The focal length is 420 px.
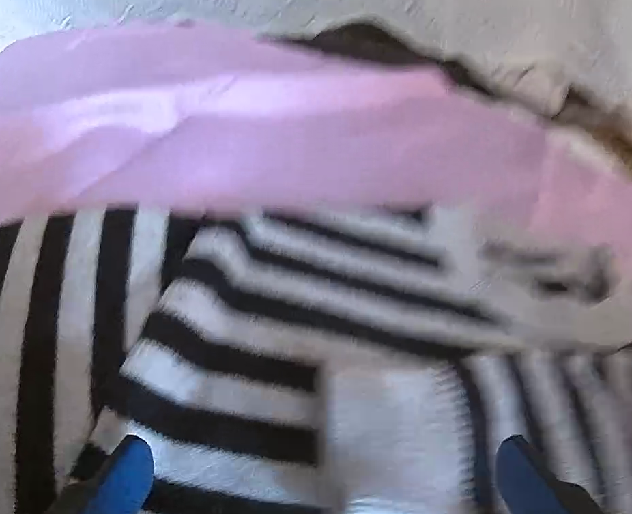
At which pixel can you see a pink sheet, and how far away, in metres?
(190,127), 0.265 metres

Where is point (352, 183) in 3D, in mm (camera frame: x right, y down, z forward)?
(22, -45, 256)

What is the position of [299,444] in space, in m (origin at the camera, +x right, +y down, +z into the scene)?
(-0.006, 0.062, 0.130)

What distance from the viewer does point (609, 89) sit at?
389mm

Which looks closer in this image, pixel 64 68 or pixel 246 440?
pixel 246 440

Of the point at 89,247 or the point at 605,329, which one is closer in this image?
the point at 89,247

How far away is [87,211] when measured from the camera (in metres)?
0.170

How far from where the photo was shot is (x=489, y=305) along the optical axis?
201mm

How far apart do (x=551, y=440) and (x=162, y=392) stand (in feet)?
0.514

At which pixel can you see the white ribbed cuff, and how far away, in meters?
(395, 457), 0.133 meters

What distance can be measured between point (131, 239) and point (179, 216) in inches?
0.99

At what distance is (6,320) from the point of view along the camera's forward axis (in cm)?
12.5

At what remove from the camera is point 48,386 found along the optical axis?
0.113m

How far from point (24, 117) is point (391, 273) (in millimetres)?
255

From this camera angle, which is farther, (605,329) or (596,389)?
(605,329)

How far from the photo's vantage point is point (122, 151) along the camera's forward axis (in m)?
0.233

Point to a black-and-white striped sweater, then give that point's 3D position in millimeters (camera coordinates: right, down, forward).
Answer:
(218, 368), at (-35, 39, 144)

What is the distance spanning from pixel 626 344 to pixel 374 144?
0.701 feet

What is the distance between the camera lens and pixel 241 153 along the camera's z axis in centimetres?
25.8

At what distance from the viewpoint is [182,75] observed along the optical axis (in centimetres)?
30.9
